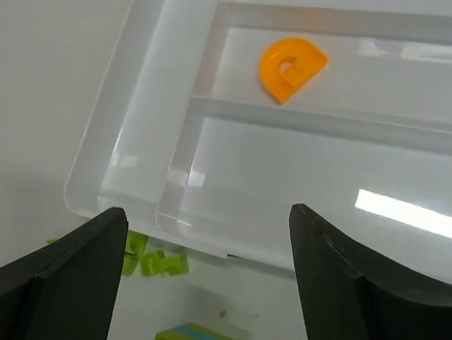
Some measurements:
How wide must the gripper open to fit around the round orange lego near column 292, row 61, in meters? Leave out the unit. 0.048
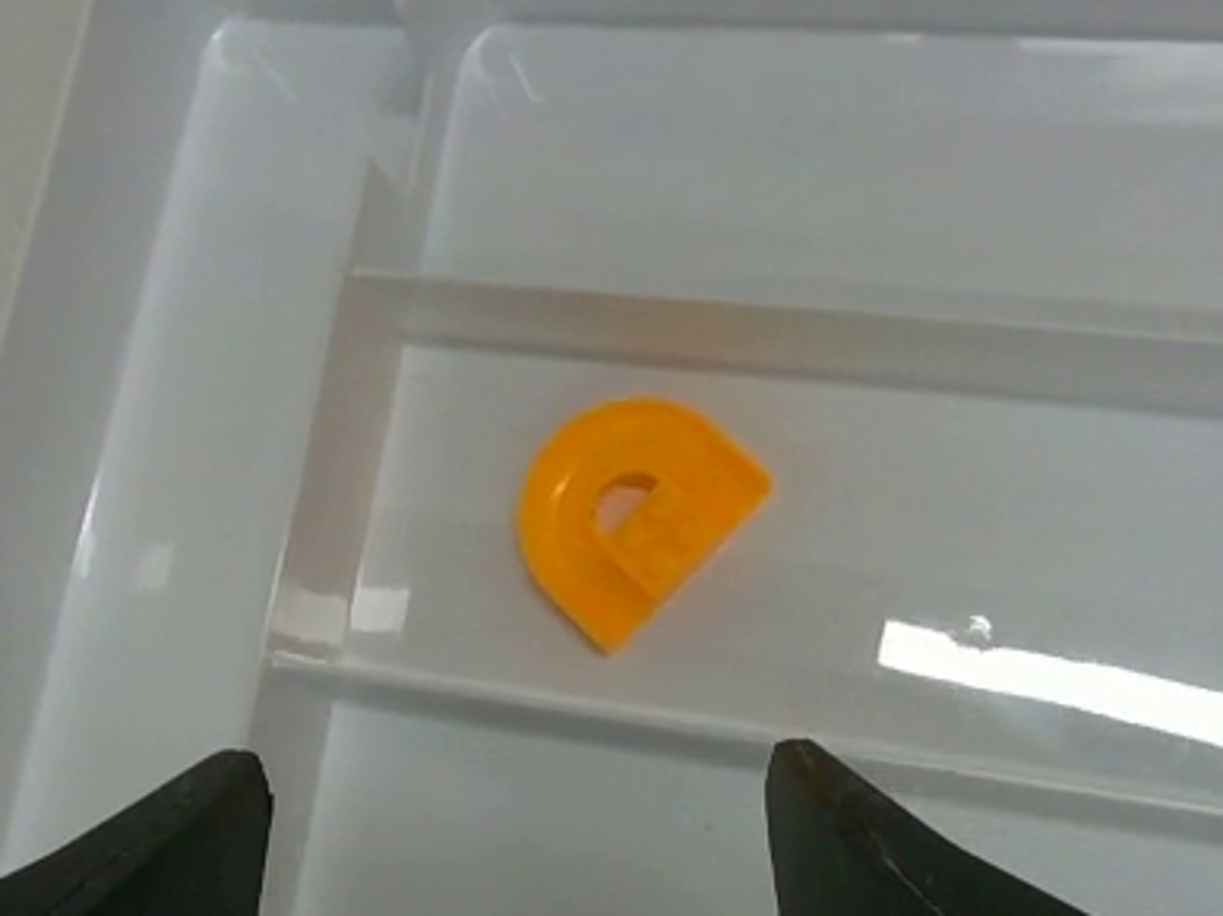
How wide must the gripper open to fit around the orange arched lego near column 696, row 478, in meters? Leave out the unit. 0.047
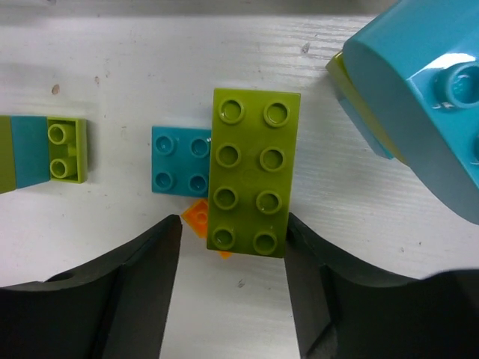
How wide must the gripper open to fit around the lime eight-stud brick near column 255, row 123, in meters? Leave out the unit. 0.030
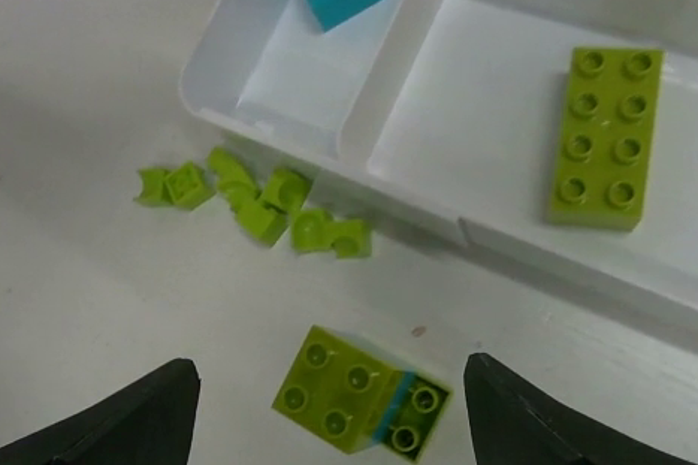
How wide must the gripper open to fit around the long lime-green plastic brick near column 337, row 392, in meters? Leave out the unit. 0.034
